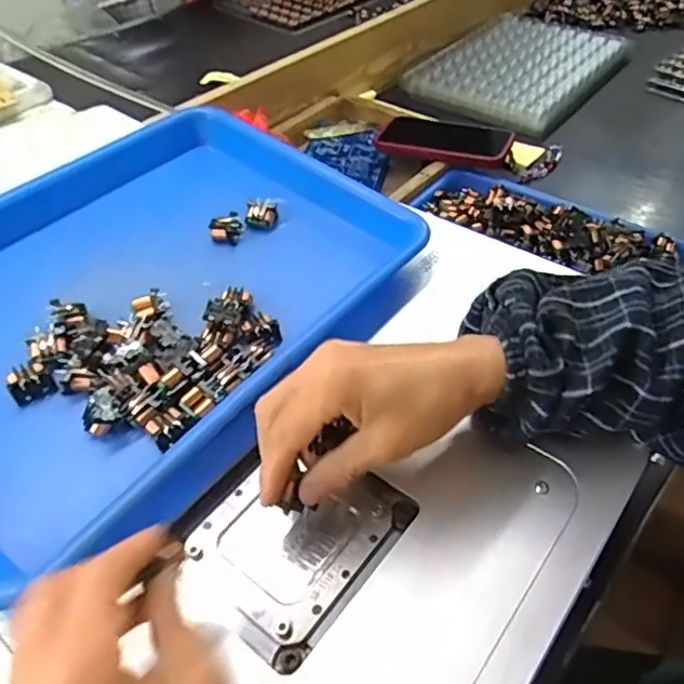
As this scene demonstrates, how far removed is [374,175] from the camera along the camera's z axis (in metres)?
0.754

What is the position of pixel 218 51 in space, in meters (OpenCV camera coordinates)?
(-0.237, -0.571, 1.179)

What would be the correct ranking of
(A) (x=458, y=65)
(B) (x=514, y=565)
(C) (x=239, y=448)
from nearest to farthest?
(B) (x=514, y=565) → (C) (x=239, y=448) → (A) (x=458, y=65)

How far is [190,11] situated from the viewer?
1210 mm

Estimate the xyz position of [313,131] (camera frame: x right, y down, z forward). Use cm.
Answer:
(-3.6, -28.9, 81.3)

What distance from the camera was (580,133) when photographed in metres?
0.789

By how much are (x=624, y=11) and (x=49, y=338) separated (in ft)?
3.869

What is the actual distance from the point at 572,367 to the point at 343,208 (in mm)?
245

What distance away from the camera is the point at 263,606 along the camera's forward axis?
0.944 ft

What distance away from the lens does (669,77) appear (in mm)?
860

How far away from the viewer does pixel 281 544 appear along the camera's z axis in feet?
1.014

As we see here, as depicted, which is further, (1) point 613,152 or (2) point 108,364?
(1) point 613,152

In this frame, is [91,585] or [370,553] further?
[370,553]

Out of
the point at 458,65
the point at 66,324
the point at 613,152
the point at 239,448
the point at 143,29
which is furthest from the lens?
the point at 143,29

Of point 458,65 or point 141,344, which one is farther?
point 458,65

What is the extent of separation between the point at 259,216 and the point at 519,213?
25.4 centimetres

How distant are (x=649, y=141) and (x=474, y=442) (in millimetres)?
680

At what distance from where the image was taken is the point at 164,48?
1179mm

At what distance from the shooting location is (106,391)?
1.148ft

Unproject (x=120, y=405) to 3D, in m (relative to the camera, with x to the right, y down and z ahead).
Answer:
(-0.119, 0.034, 0.344)

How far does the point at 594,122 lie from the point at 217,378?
27.82 inches

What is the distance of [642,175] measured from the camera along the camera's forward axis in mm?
731

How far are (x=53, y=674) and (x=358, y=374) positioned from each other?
5.71 inches
